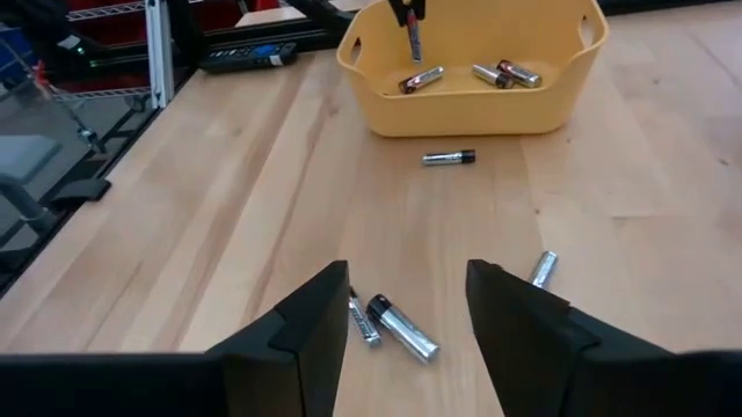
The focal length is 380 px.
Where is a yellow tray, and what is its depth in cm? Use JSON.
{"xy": [529, 33], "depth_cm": 36.3}
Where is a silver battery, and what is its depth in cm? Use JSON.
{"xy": [547, 261], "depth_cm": 23.2}
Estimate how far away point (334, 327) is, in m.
0.08
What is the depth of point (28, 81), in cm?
309.4
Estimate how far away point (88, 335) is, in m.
0.26
